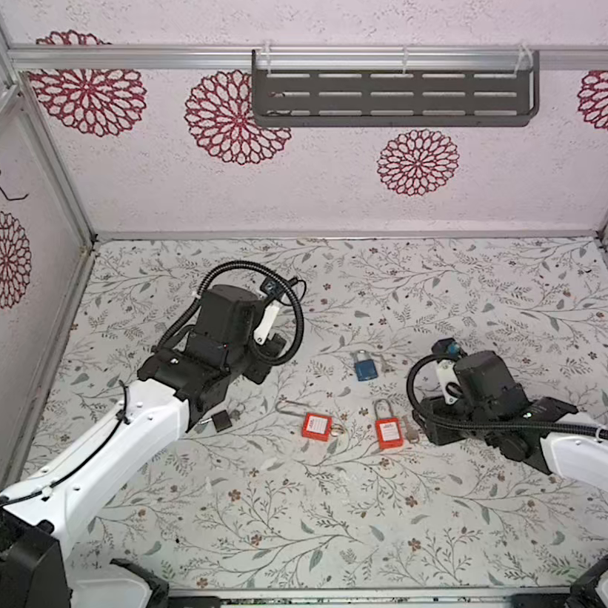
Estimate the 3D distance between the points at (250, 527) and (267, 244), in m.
0.603
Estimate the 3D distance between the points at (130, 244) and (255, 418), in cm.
52.7
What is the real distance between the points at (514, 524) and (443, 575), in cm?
13.9
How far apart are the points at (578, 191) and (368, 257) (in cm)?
47.8
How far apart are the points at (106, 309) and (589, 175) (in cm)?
103.8
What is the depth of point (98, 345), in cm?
105.3
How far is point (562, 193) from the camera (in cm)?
121.0
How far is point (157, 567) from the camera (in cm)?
80.9
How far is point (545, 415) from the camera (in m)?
0.643
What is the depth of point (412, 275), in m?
1.171
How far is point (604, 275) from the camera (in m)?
1.174
